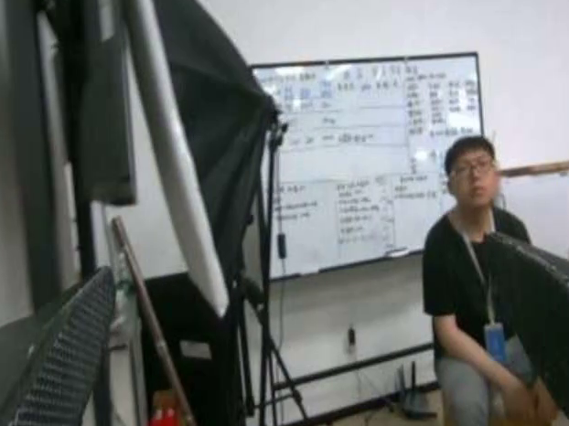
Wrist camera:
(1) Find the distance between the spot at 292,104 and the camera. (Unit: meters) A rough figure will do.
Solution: It's roughly 2.44 m from the lens.
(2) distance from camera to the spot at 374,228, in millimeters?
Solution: Depth: 2589 mm.
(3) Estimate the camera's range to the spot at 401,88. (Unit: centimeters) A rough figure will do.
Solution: Looks like 260 cm.
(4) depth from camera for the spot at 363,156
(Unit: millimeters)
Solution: The camera is 2547 mm from the spot at 363,156.
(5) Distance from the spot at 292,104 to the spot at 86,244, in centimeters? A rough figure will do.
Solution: About 157 cm, straight-line.
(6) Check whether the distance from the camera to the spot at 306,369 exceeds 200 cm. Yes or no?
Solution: yes
